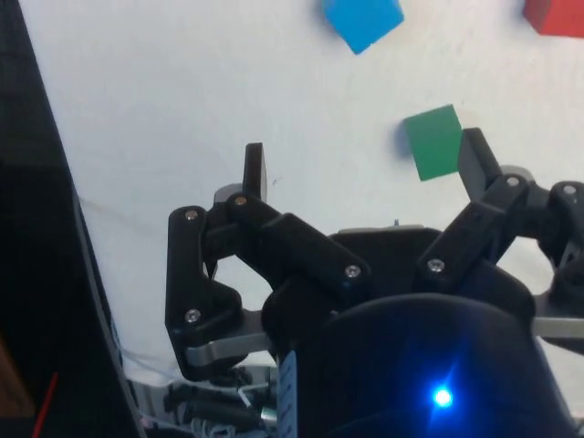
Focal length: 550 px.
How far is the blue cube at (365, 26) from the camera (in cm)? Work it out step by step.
Real size ≈ 5.2 cm
Edges: (333, 26), (396, 26)
Size in pixels = 396 − 333 = 63 px
Distance from the camera = focal length × real size / size in pixels = 550 × 5.2 / 63 = 45.4 cm
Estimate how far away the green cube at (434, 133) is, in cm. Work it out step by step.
Real size ≈ 6.7 cm
Edges: (428, 111), (446, 174)
Size in pixels = √((446 − 428)² + (174 − 111)²) = 66 px
Distance from the camera = focal length × real size / size in pixels = 550 × 6.7 / 66 = 55.8 cm
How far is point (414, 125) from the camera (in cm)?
56.7
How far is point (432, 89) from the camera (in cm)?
55.6
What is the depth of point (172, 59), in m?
0.540
